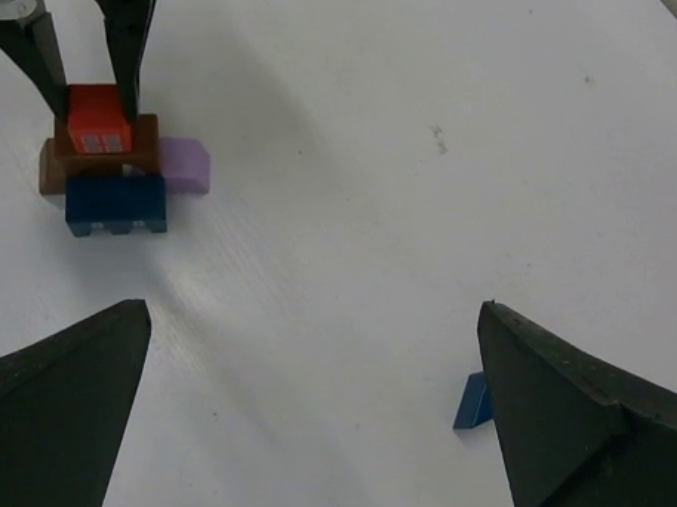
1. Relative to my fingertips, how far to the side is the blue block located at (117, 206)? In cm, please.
left by 12.9
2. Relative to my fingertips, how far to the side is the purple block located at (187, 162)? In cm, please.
left by 9.2
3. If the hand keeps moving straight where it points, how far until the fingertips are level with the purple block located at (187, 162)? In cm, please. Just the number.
20.5
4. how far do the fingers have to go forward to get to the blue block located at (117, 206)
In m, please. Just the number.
0.166
